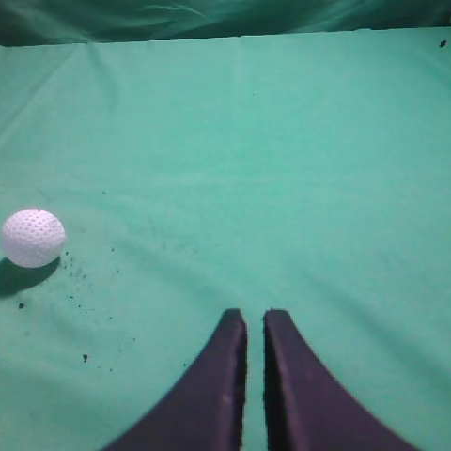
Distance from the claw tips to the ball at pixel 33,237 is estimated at 221 mm.
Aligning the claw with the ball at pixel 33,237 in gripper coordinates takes 134 mm left and 65 mm down.
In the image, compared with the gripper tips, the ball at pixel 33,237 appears higher.
